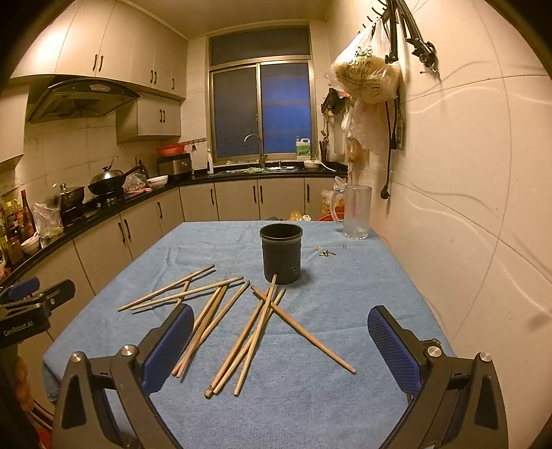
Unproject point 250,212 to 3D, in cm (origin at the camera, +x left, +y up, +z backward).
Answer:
(23.1, 26.1, -172.9)

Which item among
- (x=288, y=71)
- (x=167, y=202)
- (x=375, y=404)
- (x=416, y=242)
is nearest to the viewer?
(x=375, y=404)

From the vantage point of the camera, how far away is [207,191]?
1675mm

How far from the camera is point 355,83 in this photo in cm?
52.8

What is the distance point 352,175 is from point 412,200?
0.871 m

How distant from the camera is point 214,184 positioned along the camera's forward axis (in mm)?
1648

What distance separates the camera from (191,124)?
1.921 m

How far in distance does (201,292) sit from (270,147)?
2.009m

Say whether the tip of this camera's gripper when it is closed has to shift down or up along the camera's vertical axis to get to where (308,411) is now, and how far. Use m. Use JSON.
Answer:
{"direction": "down", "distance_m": 0.149}

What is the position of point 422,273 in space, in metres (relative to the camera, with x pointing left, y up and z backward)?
(-0.412, -0.083, -0.506)

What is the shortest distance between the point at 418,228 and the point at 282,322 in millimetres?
498

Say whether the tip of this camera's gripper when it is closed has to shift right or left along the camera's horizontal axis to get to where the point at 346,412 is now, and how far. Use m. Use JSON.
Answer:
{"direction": "right", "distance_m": 0.074}

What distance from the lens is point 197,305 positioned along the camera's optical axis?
1.159 ft

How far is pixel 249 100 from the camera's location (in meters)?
1.860

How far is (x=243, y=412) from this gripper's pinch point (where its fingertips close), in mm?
166

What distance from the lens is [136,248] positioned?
1.178m

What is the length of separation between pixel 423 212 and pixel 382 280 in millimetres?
281

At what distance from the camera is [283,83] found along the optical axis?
5.742 feet

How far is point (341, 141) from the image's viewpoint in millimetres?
1543

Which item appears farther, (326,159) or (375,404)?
(326,159)

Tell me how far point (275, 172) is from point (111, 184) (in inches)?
49.12

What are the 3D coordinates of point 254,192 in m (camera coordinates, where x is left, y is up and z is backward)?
(0.199, 0.409, -1.651)

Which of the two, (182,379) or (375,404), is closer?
(375,404)

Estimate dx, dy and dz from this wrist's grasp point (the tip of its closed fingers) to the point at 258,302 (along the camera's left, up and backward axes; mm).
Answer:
(38, -66, -237)

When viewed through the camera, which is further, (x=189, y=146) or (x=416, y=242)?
(x=189, y=146)

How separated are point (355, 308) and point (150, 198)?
58.95 inches

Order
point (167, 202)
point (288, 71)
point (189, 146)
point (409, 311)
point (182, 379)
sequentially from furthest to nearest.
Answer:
point (189, 146) > point (288, 71) > point (167, 202) > point (409, 311) > point (182, 379)
